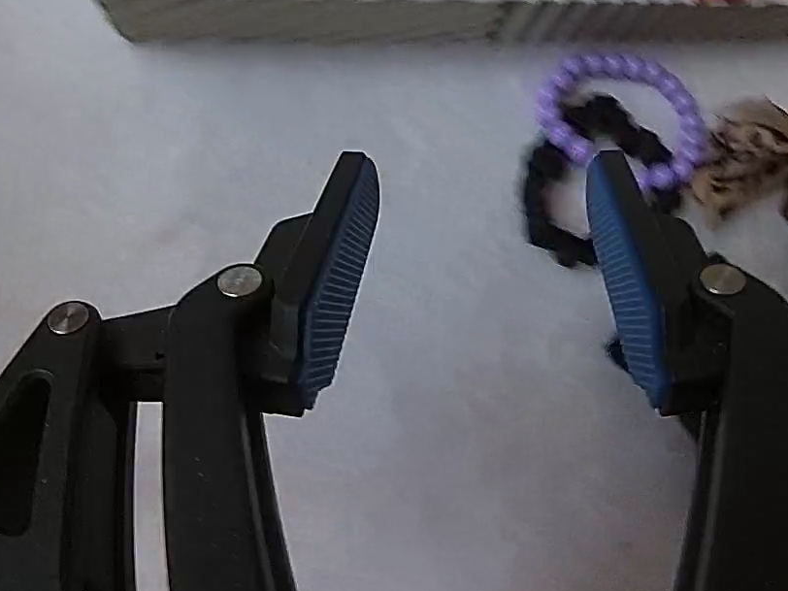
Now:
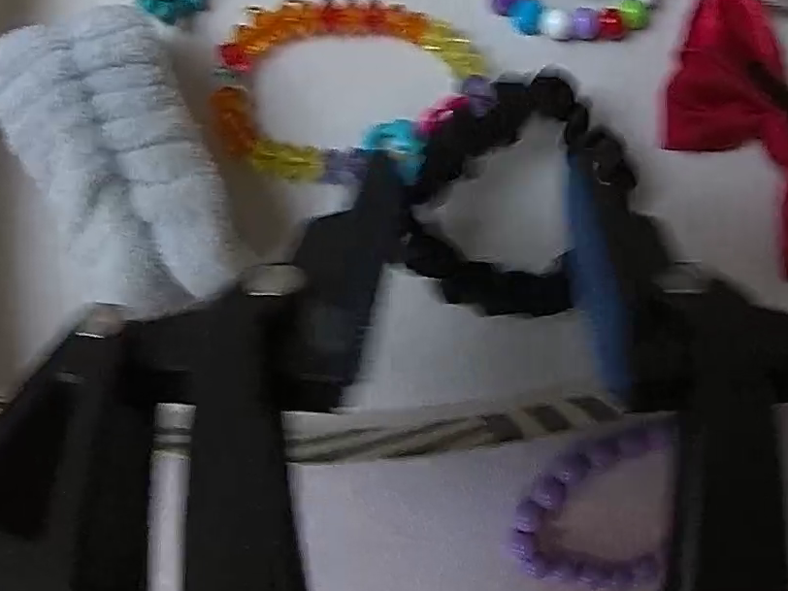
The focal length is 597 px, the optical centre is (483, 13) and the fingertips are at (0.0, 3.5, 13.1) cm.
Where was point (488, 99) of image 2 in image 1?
out of view
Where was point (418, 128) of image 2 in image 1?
out of view
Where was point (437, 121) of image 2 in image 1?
out of view
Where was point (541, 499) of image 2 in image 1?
[556, 80]
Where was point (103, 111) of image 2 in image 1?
out of view
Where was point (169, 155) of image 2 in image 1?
out of view
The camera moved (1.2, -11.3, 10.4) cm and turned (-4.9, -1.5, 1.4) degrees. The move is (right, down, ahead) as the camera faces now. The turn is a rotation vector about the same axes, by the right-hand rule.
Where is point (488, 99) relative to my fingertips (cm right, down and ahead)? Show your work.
Same point in image 1: out of view, so can't triangulate
Estimated depth: about 16.1 cm
Right of the camera = (x - centre x) * depth / focal length = (488 - 483) * 16.1 / 597 = 0.1 cm
Down from the camera = (y - centre y) * depth / focal length = (99 - 13) * 16.1 / 597 = 2.3 cm
Offset = (right, down, depth) - fingertips = (0.1, 2.3, 16.1) - (0.0, 3.5, 13.1) = (0.1, -1.2, 3.0) cm
Is that point where the fingertips would close? no
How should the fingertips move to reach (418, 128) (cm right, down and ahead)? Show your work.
Same point in image 1: out of view, so can't triangulate
Estimated depth: about 15.8 cm
Right of the camera = (x - centre x) * depth / focal length = (418 - 483) * 15.8 / 597 = -1.7 cm
Down from the camera = (y - centre y) * depth / focal length = (128 - 13) * 15.8 / 597 = 3.0 cm
Offset = (right, down, depth) - fingertips = (-1.7, 3.0, 15.8) - (0.0, 3.5, 13.1) = (-1.7, -0.5, 2.7) cm
Is that point where the fingertips would close? no
